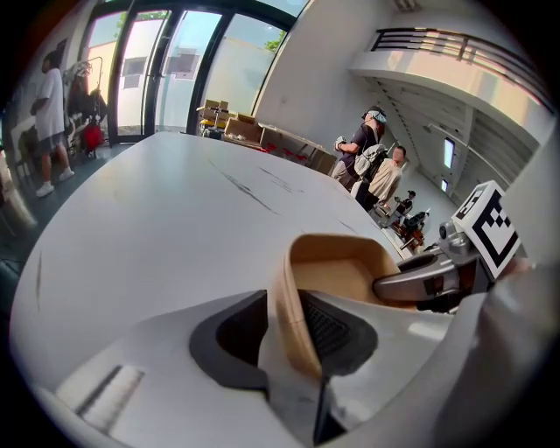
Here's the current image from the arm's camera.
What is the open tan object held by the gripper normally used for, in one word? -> Storage
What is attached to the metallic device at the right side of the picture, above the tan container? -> It is a white block with a black-and-white square marker pattern on it.
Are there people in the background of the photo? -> Yes, there are.
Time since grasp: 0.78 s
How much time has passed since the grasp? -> 0.78 s have passed since the grasp.
What distance is the container at (341,271) from the camera at, in cm? -> 13.8
